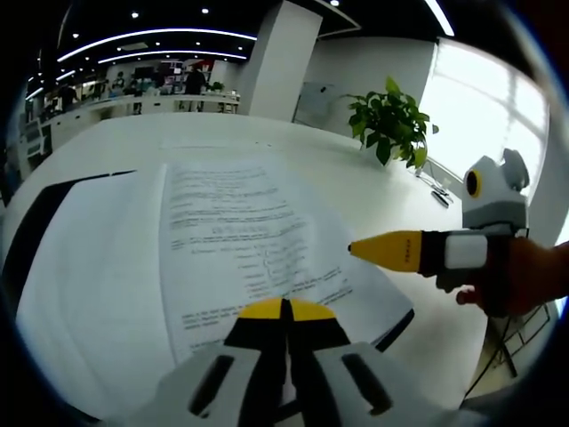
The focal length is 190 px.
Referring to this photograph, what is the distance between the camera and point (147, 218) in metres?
0.14

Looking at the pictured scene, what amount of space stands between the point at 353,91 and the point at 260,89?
140.2 cm

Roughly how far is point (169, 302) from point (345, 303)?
0.408 ft

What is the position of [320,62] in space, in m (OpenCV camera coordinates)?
(0.665, -2.920, 2.712)

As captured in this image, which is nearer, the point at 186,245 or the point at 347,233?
the point at 186,245

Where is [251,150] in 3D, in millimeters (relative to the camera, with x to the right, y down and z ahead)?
(-77, -138, 393)

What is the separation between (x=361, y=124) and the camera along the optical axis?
612 millimetres

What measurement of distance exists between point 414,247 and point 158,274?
18.6 centimetres

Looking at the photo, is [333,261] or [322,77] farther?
[322,77]

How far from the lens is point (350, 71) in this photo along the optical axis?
226.4cm

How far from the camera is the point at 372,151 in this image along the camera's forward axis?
619 millimetres

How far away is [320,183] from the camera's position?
0.33 m

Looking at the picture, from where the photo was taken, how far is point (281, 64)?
204.9 centimetres

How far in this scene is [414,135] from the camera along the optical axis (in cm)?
51.3

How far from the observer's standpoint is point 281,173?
12.15 inches

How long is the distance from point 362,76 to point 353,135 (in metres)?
2.35

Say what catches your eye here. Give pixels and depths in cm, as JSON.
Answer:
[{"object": "printed page", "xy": [240, 221], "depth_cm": 17.8}]

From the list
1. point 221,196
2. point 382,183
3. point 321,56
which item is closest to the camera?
point 221,196
